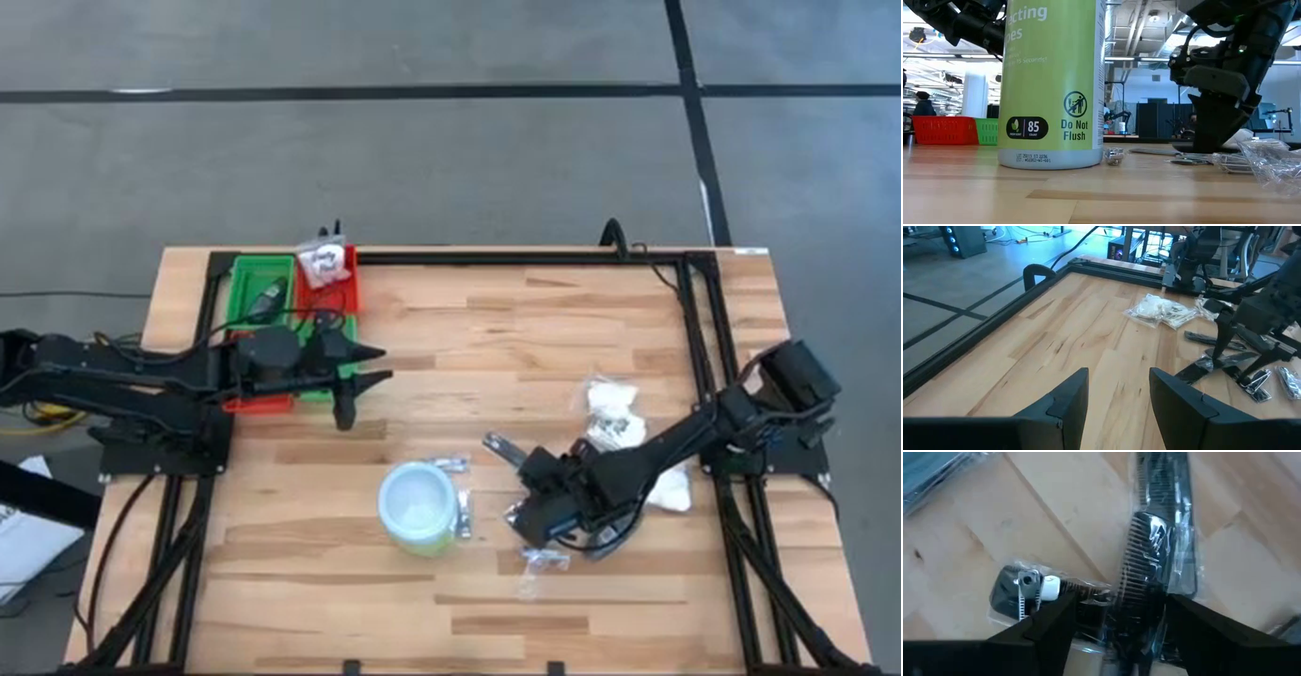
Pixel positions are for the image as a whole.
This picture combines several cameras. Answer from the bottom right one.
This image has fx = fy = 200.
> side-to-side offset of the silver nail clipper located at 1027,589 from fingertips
5.0 centimeters left.
